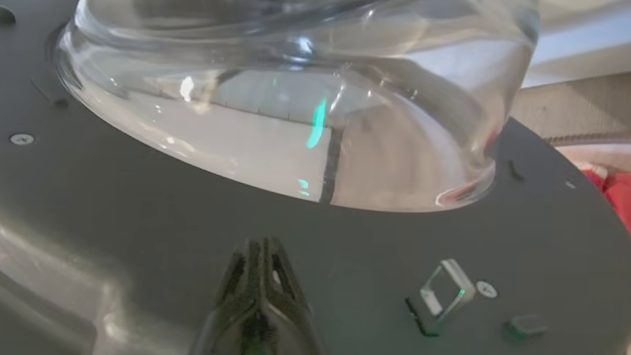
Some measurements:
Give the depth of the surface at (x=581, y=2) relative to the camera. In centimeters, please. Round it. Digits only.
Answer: 37
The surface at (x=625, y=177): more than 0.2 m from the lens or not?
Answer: yes
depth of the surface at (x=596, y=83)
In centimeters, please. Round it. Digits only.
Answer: 58
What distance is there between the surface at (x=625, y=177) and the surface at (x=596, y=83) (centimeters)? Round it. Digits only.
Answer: 21
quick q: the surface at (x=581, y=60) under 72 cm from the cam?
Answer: yes
